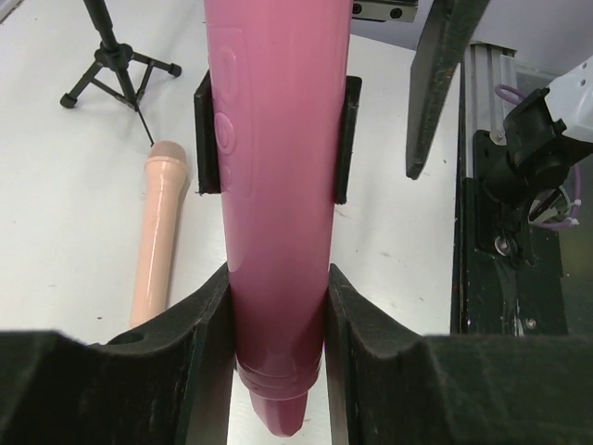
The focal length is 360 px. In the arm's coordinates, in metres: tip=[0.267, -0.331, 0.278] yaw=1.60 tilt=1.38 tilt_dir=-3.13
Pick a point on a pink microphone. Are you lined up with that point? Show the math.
Pink microphone: pixel (279, 51)
Spot straight below the gripper: (283, 272)
Error right in the image: about -0.006 m
Error up in the image: about 0.018 m
Image right, in the arm's axes = (cos(yaw), sin(yaw)) = (cos(1.60), sin(1.60)) = (-0.029, 1.000)
Image up, in the arm's axes = (-sin(yaw), cos(yaw)) = (-1.000, -0.029)
Move = error right * image right + error up * image up = -0.006 * (-0.029, 1.000) + 0.018 * (-1.000, -0.029) = (-0.018, -0.007) m
Goal = tip + move = (0.267, -0.331) + (-0.018, -0.007) = (0.249, -0.338) m
Distance to move = sqrt((-0.018)^2 + (-0.007)^2) = 0.019 m
Lined up (within 0.02 m)? 0.019 < 0.02, so yes
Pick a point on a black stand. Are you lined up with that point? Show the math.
Black stand: pixel (114, 56)
Spot straight below the gripper: (283, 272)
Error right in the image: about -0.188 m
Error up in the image: about 0.310 m
Image right, in the arm's axes = (cos(yaw), sin(yaw)) = (cos(1.60), sin(1.60)) = (-0.029, 1.000)
Image up, in the arm's axes = (-sin(yaw), cos(yaw)) = (-1.000, -0.029)
Move = error right * image right + error up * image up = -0.188 * (-0.029, 1.000) + 0.310 * (-1.000, -0.029) = (-0.305, -0.197) m
Goal = tip + move = (0.267, -0.331) + (-0.305, -0.197) = (-0.038, -0.528) m
Distance to move = sqrt((-0.305)^2 + (-0.197)^2) = 0.363 m
Lined up (within 0.02 m)? 0.363 >= 0.02, so no
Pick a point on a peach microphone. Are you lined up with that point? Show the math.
Peach microphone: pixel (165, 167)
Spot straight below the gripper: (283, 272)
Error right in the image: about -0.124 m
Error up in the image: about 0.201 m
Image right, in the arm's axes = (cos(yaw), sin(yaw)) = (cos(1.60), sin(1.60)) = (-0.029, 1.000)
Image up, in the arm's axes = (-sin(yaw), cos(yaw)) = (-1.000, -0.029)
Move = error right * image right + error up * image up = -0.124 * (-0.029, 1.000) + 0.201 * (-1.000, -0.029) = (-0.197, -0.130) m
Goal = tip + move = (0.267, -0.331) + (-0.197, -0.130) = (0.070, -0.461) m
Distance to move = sqrt((-0.197)^2 + (-0.130)^2) = 0.236 m
Lined up (within 0.02 m)? 0.236 >= 0.02, so no
